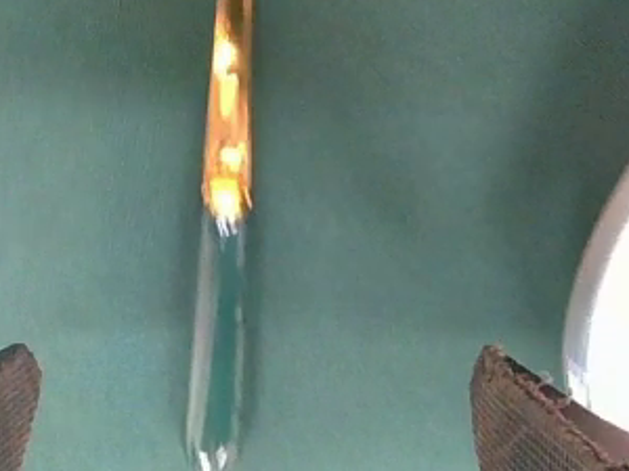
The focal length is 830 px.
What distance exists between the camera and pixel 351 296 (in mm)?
177

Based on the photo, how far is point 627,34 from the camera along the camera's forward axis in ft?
0.456

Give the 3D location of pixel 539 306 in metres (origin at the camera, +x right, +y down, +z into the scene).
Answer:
(0.049, 0.016, 0.181)

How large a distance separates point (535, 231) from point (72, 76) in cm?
9.3

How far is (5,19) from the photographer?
135 mm

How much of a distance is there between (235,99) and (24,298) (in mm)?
72

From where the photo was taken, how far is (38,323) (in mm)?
181

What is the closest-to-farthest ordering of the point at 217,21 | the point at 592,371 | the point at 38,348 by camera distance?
the point at 217,21 < the point at 592,371 < the point at 38,348

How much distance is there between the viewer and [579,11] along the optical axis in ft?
0.447

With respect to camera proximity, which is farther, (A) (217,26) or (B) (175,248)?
(B) (175,248)

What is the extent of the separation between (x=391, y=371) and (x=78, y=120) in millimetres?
93

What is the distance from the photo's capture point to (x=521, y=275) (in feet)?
0.573

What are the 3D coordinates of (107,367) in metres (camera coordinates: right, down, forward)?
(-0.048, 0.031, 0.189)

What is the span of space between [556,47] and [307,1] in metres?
0.043

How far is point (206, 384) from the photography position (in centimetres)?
18.9

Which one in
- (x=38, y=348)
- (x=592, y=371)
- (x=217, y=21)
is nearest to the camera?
(x=217, y=21)

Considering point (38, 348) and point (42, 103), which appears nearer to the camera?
point (42, 103)

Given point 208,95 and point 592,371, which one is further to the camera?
point 592,371

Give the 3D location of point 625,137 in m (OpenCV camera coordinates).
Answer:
(0.056, -0.018, 0.152)

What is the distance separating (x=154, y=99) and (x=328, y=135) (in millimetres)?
32

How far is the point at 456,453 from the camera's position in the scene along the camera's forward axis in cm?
21.8

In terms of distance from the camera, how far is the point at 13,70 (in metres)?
0.141
